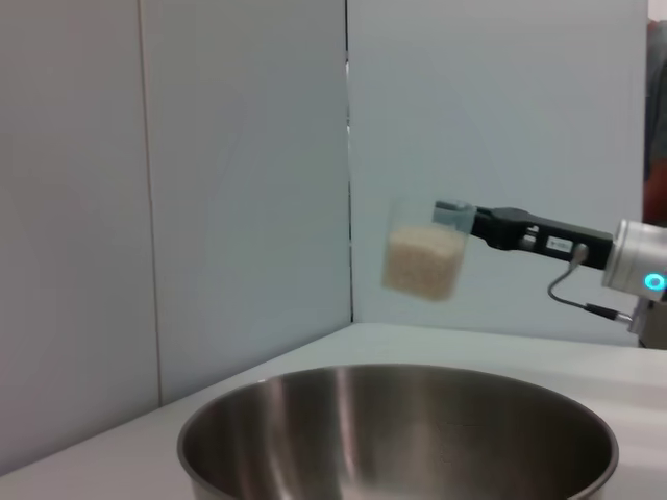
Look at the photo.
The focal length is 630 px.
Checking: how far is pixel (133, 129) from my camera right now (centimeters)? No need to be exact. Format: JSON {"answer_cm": 60}
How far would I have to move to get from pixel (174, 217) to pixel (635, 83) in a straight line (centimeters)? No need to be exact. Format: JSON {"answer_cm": 56}
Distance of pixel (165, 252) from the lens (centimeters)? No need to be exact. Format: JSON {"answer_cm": 64}
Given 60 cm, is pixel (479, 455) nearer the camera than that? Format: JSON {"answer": true}
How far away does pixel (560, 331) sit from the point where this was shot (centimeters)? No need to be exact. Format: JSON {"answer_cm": 84}
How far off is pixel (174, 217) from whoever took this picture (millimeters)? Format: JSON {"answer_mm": 653}
